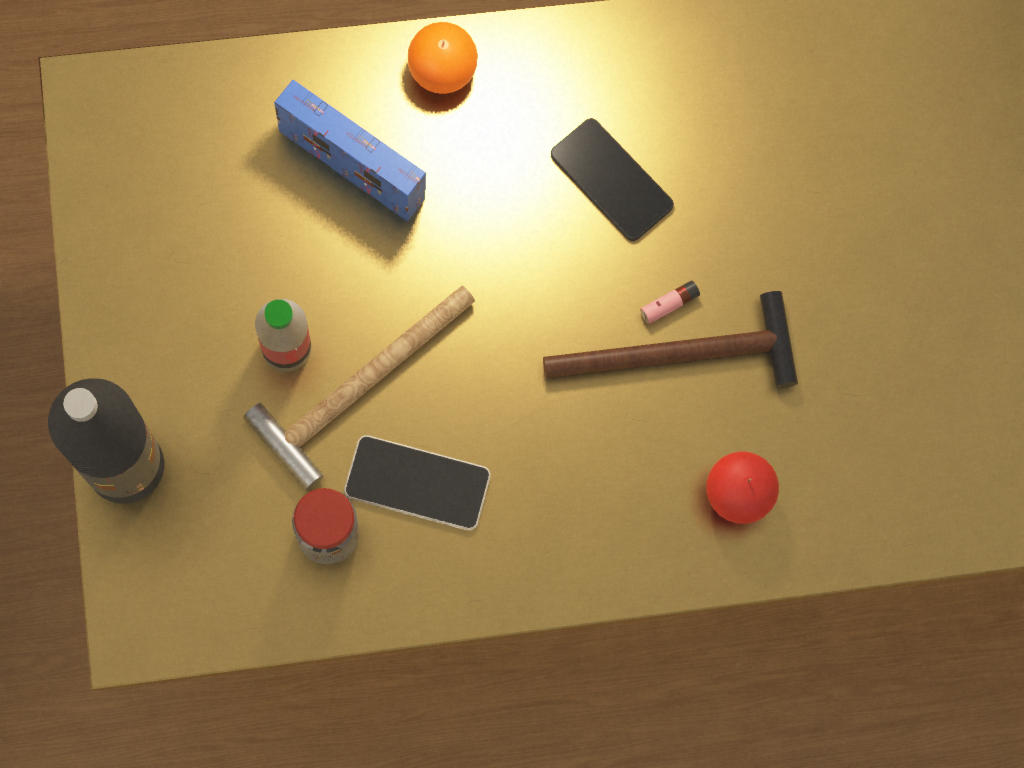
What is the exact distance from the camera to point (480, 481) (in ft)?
7.019

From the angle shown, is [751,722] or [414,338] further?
[751,722]

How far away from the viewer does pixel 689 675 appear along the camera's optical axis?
8.973 ft

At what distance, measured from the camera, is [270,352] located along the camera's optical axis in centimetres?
209.3

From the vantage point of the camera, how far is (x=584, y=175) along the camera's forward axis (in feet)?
7.326

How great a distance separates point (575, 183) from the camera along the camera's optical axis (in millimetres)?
2235

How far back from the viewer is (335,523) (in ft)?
6.606

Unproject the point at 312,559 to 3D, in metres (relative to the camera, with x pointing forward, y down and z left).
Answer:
(2.100, 0.195, 0.222)

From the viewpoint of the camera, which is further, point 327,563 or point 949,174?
point 949,174

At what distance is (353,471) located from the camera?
2134 mm

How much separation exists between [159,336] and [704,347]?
2.053 ft

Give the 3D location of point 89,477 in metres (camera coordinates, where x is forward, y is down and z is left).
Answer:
(1.980, 0.098, 0.443)

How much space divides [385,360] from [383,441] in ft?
0.302

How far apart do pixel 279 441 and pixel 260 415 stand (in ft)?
0.121

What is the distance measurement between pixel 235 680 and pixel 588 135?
38.50 inches

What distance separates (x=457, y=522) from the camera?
6.978 ft

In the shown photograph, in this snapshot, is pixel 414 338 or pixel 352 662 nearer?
pixel 414 338
